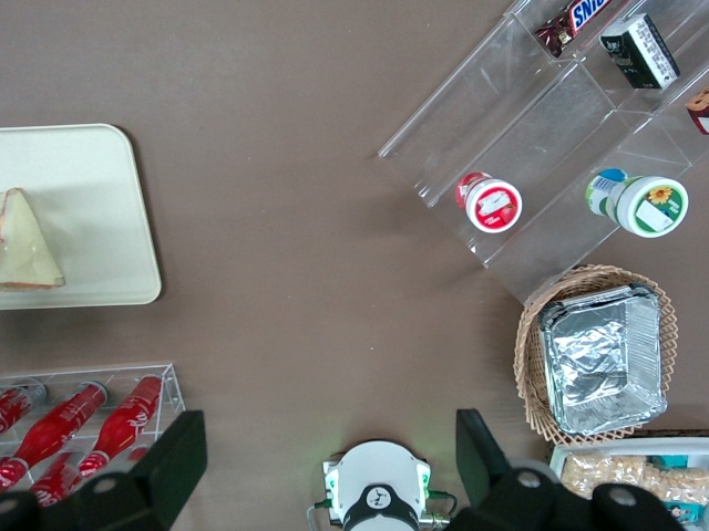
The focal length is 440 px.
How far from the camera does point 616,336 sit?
599mm

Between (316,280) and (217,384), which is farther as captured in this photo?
(217,384)

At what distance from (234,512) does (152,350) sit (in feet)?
1.140

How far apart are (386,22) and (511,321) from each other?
0.453 metres

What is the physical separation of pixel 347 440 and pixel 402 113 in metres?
0.531

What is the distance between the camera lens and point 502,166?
59.9 centimetres

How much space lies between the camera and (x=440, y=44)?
0.547 m

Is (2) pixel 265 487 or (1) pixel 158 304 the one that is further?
(2) pixel 265 487

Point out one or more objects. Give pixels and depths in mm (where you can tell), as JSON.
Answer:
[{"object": "sandwich", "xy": [24, 242]}, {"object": "tray", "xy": [101, 211], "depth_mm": 611}]

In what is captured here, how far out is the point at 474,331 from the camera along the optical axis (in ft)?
2.222

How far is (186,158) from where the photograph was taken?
1.931 feet

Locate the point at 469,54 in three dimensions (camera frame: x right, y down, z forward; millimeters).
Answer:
(134, -258, 549)

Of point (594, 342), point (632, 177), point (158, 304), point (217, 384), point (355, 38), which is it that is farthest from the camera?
point (217, 384)

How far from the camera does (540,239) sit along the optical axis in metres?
0.572

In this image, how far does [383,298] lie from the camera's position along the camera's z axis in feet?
2.152

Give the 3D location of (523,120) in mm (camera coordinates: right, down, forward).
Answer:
(211, -185, 574)

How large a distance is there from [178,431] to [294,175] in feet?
1.650

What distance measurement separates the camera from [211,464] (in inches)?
30.71
